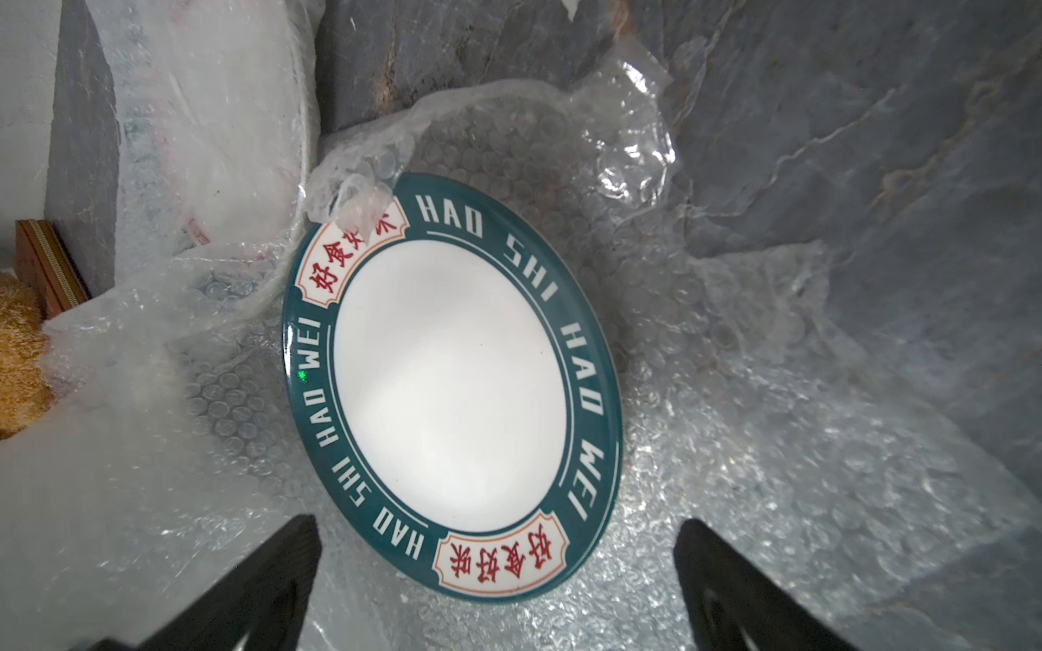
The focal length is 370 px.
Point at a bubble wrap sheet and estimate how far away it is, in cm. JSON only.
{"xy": [783, 441], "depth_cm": 13.0}
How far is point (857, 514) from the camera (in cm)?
12.4
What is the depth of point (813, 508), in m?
0.130
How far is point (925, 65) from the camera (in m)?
0.099
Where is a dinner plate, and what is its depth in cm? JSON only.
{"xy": [450, 371], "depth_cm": 19.0}
